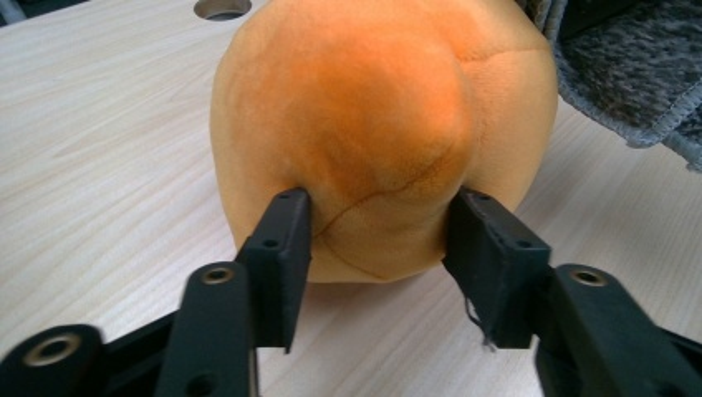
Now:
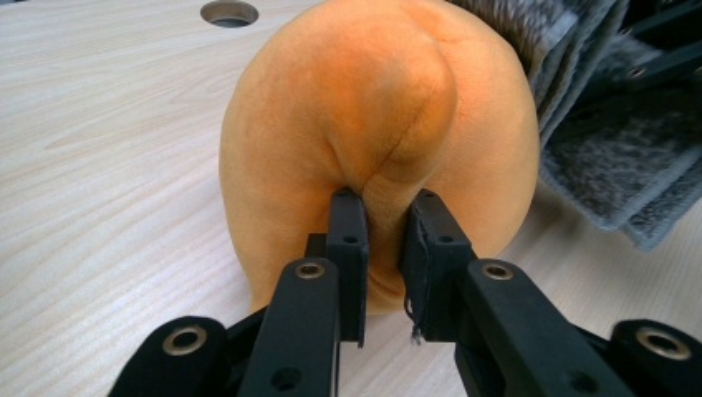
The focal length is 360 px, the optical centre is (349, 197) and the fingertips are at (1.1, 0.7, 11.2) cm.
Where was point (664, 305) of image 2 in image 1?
out of view
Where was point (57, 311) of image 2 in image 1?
[73, 311]
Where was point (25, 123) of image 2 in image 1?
[34, 134]
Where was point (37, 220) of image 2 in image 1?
[51, 226]
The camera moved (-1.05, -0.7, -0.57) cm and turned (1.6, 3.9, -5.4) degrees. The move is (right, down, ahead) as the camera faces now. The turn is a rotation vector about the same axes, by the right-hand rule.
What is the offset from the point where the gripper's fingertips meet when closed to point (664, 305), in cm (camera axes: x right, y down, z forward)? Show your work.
In image 1: out of view, so can't triangulate
Depth ≈ 20.2 cm
Right of the camera ≈ 17.9 cm
Down from the camera ≈ 6.1 cm
Offset = (right, down, depth) - fingertips = (17.9, 6.1, 20.2) - (1.1, 0.7, 11.2) = (16.8, 5.4, 9.0) cm
Between the fingers? no
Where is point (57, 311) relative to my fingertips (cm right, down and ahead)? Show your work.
In image 1: (73, 311)
Lens distortion: small
Without the rotation = (73, 311) rotated by (-1.6, -3.9, 5.4) degrees = (18, 300)
Shift in x = 18 - 57 = -39 px
Pixels from centre = 18 - 349 = -331 px
Depth = (focal length · move right - pixels from centre · move ahead) / shift = (360 · (-1.05) - (-331) · (-0.57)) / (-39) = (-378 - 188.67) / (-39) = -566.67 / (-39) = 14.5 cm
Right of the camera ≈ -11.9 cm
Down from the camera ≈ 4.7 cm
Offset = (right, down, depth) - fingertips = (-11.9, 4.7, 14.5) - (1.1, 0.7, 11.2) = (-13.0, 4.0, 3.3) cm
Between the fingers? no
